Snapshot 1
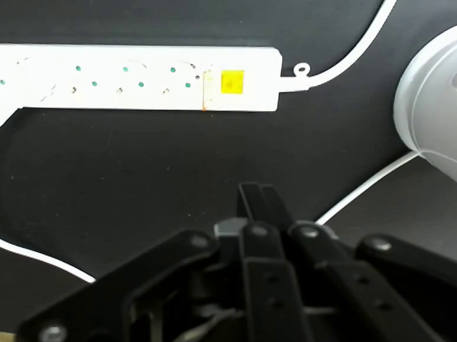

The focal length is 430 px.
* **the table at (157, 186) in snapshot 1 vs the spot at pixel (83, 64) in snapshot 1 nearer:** the spot at pixel (83, 64) in snapshot 1
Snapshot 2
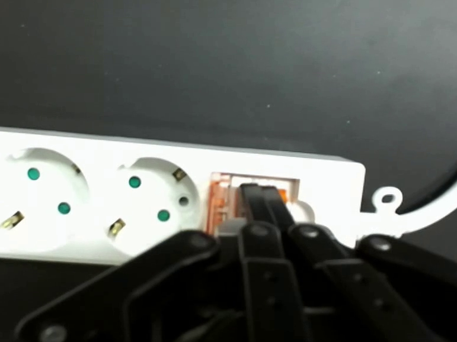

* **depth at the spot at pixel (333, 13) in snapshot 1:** 0.389 m
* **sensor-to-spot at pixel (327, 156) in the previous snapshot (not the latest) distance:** 0.449 m
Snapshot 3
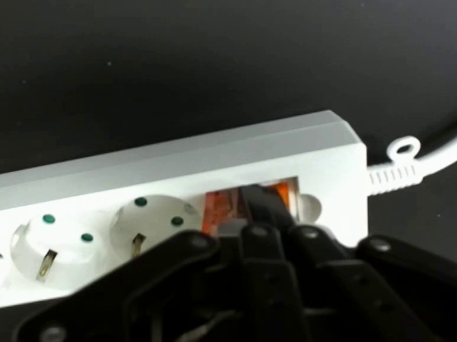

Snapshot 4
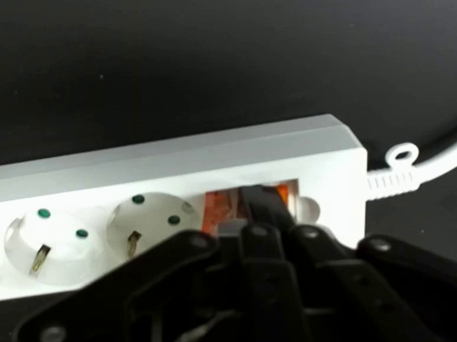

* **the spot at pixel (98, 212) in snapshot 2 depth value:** 0.172 m
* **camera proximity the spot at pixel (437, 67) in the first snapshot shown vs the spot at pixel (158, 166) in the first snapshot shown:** the spot at pixel (437, 67) in the first snapshot shown
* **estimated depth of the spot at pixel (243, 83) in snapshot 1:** 0.372 m
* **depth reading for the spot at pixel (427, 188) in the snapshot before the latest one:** 0.226 m
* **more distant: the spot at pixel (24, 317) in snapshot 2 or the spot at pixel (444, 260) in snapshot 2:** the spot at pixel (24, 317) in snapshot 2
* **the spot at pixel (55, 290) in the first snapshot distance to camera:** 0.506 m
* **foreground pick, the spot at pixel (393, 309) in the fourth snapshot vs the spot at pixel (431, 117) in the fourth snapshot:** the spot at pixel (393, 309) in the fourth snapshot
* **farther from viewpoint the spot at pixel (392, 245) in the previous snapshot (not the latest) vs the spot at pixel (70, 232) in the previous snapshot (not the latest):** the spot at pixel (70, 232) in the previous snapshot (not the latest)
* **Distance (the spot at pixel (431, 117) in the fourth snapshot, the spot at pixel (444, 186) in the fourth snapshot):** 0.040 m
